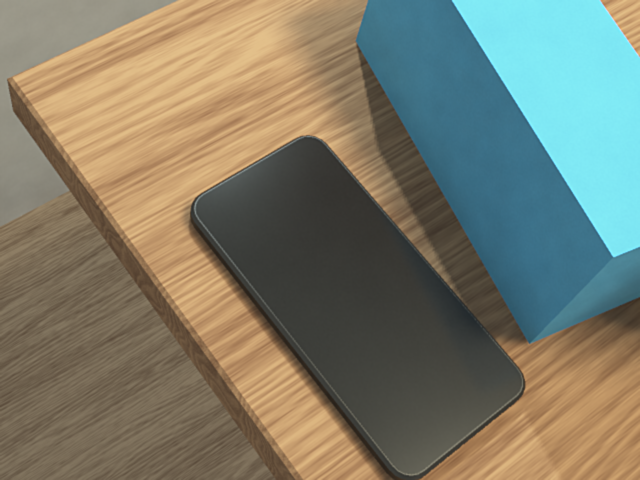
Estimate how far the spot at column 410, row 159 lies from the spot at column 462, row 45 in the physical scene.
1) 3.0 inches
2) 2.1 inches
1

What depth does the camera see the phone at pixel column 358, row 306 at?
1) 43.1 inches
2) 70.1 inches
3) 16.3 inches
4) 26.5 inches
3

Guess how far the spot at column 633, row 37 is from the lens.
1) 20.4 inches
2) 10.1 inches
1

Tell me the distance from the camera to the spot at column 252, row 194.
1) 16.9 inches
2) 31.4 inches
1

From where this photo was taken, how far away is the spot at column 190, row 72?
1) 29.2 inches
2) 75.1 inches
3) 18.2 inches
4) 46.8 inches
3

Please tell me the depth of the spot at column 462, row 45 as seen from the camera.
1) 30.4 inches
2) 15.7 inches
2

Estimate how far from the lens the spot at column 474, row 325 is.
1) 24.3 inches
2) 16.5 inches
2

